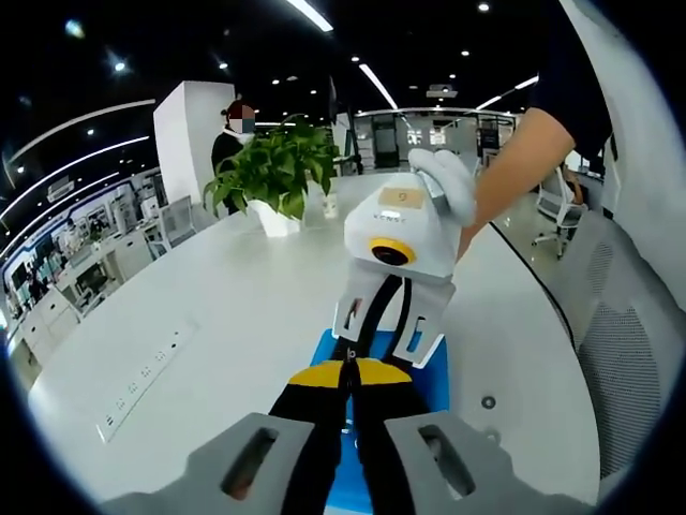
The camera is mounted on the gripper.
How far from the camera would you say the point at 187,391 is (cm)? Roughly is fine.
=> 20
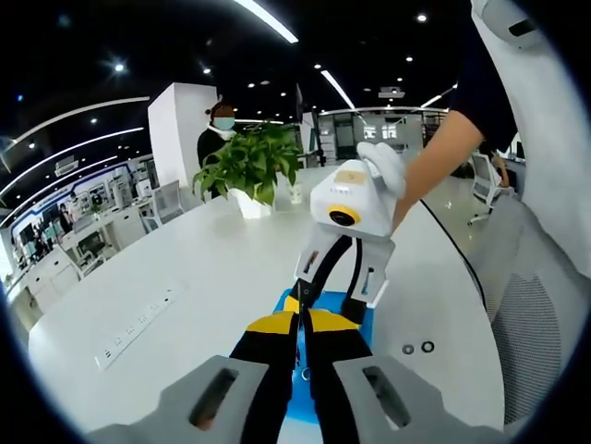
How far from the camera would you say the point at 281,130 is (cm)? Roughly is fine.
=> 63
